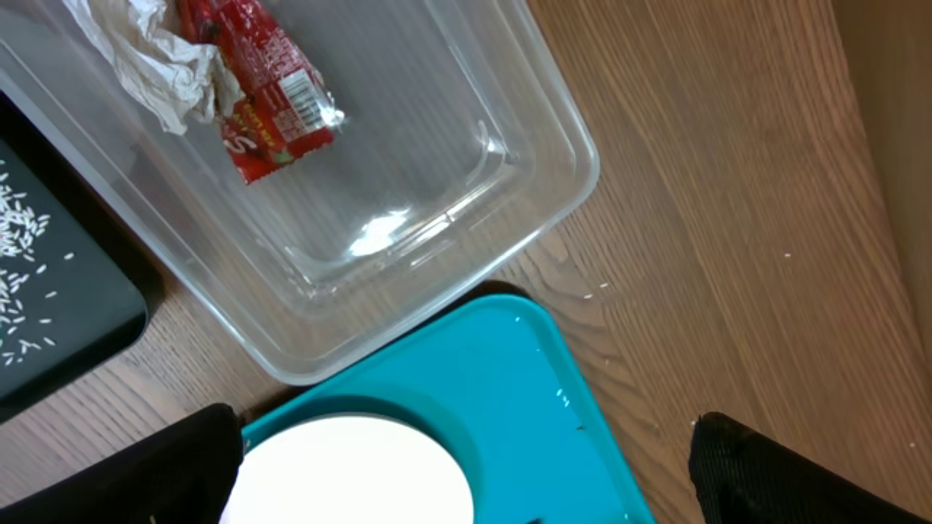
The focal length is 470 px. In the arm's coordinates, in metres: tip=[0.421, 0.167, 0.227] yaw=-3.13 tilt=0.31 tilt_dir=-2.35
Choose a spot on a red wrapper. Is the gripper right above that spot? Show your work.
Red wrapper: pixel (283, 121)
Going straight down, the gripper lands at: (390, 231)
Offset right in the image ≈ -0.060 m
Offset up in the image ≈ 0.069 m
Image right, in the arm's axes = (cos(yaw), sin(yaw)) = (cos(-3.13), sin(-3.13)) = (-1.000, -0.012)
Image up, in the arm's axes = (-sin(yaw), cos(yaw)) = (0.012, -1.000)
Move = offset right × image right + offset up × image up = -0.060 × (-1.000, -0.012) + 0.069 × (0.012, -1.000) = (0.061, -0.068) m
Goal = tip + move = (0.421, 0.167) + (0.061, -0.068) = (0.482, 0.099) m
Length of the move = √(0.061² + (-0.068)²) = 0.091 m
Lined up (within 0.02 m)? 0.091 ≥ 0.02, so no
